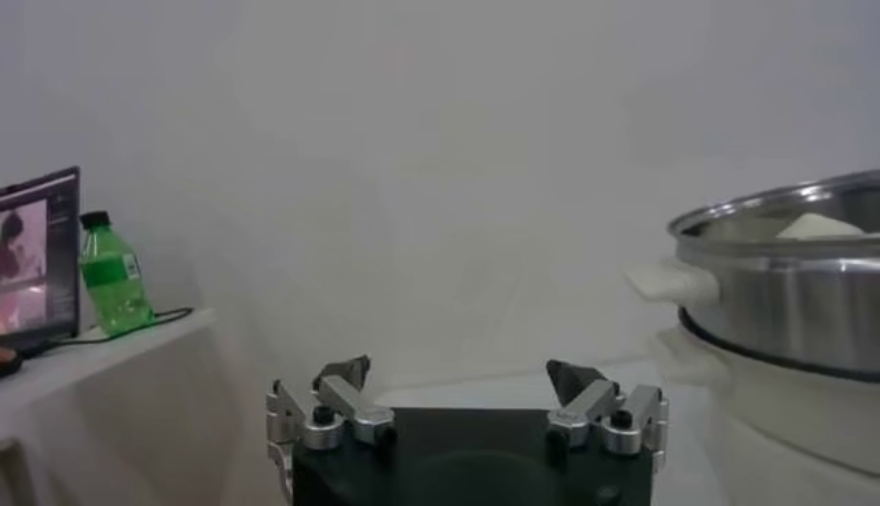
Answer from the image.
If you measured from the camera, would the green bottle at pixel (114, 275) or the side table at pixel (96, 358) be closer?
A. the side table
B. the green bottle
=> A
